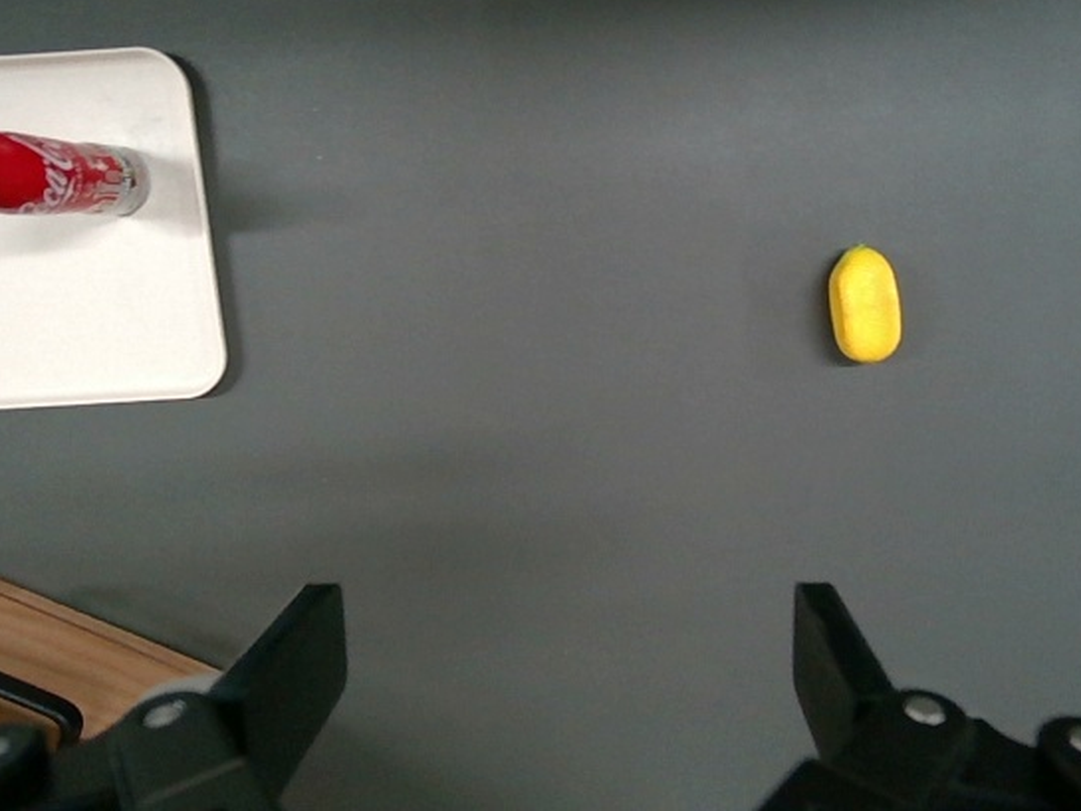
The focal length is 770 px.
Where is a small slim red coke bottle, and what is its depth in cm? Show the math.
Position in the image: (14, 171)
Edge pixels: (55, 214), (56, 140)
Size in the image = √((56 − 55)² + (214 − 140)²) = 74 px
Physical size ≈ 4.8 cm
Distance = focal length × physical size ÷ size in the image = 770 × 4.8 ÷ 74 = 49.9 cm
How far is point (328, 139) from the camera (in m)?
0.574
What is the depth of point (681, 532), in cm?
62.0
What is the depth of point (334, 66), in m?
0.566
